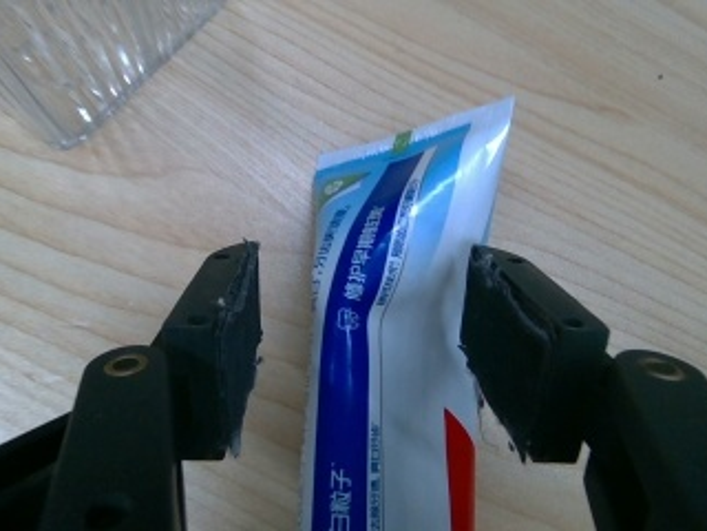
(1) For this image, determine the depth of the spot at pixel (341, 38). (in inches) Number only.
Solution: 6.3
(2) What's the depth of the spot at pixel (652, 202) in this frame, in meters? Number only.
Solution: 0.163
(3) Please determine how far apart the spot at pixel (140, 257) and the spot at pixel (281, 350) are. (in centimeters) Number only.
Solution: 4.7
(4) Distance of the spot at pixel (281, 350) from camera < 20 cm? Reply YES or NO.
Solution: YES
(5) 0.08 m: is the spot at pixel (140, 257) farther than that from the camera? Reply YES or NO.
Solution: YES
